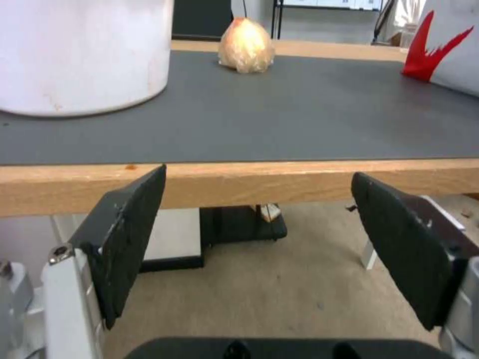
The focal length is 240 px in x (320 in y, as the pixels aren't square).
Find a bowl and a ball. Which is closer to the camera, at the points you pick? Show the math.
Bowl: at (85, 54), depth ≈ 21.9 cm
Ball: at (246, 46), depth ≈ 38.3 cm
Compare the depths: 21.9 < 38.3
Answer: bowl
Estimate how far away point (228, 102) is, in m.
0.303
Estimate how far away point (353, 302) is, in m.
1.069
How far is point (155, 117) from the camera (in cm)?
26.0
